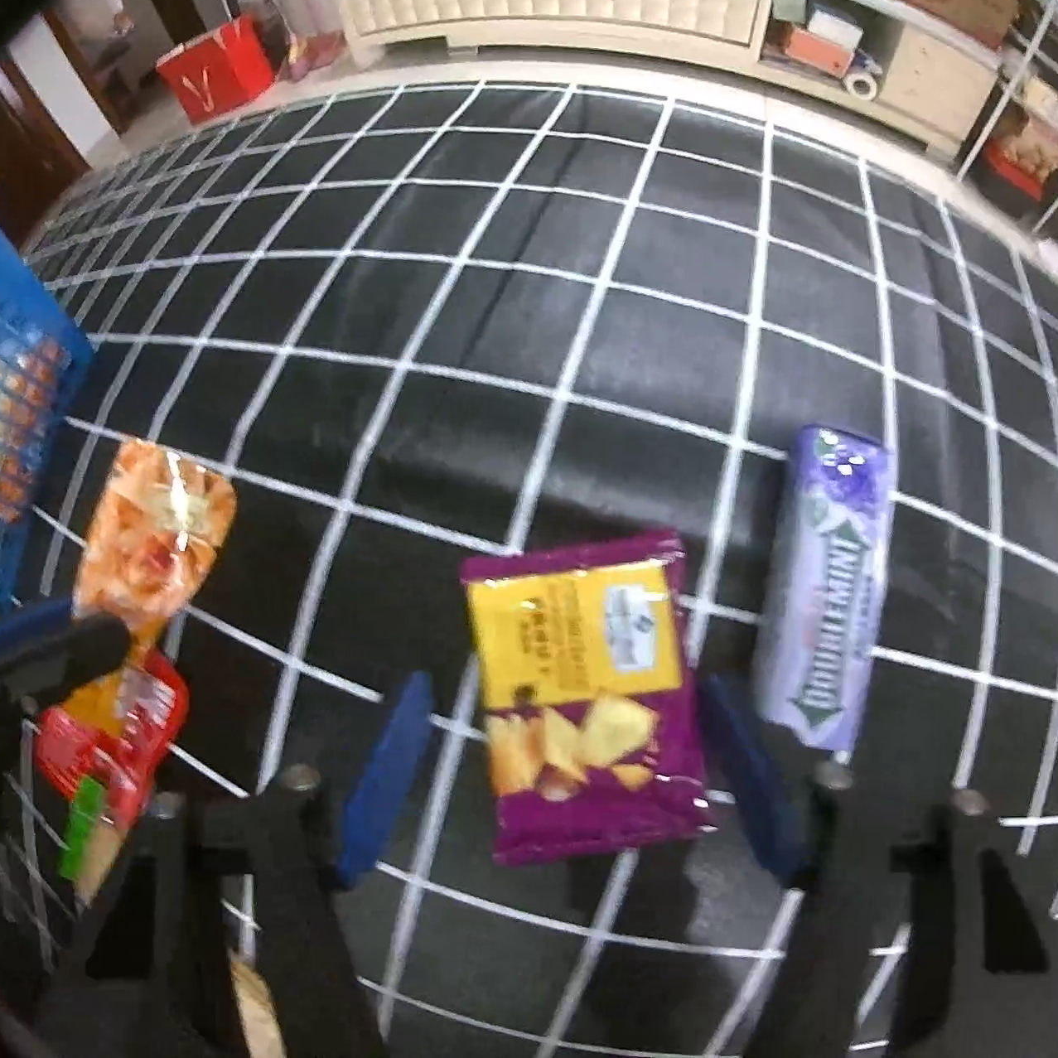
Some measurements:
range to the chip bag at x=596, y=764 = 11 centimeters
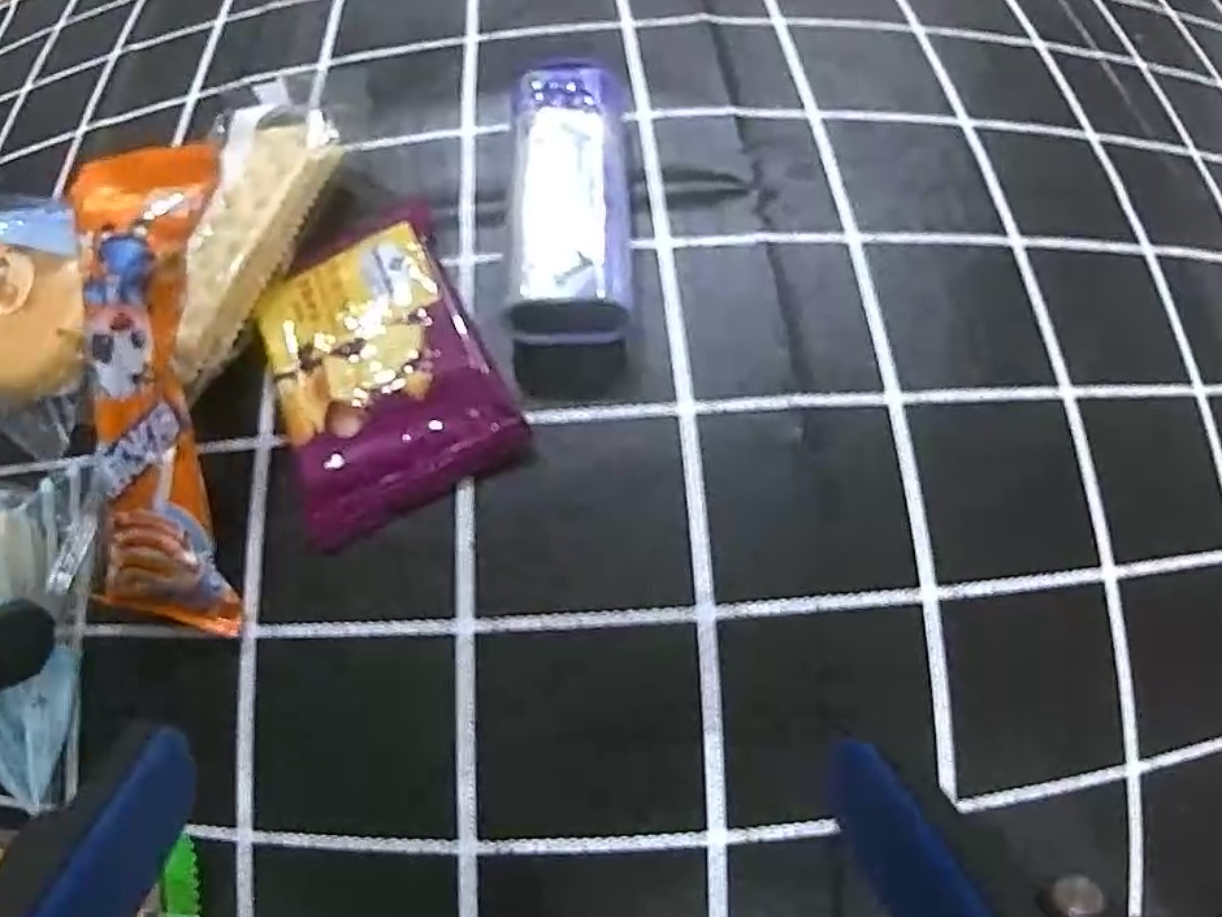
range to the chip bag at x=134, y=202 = 15 centimeters
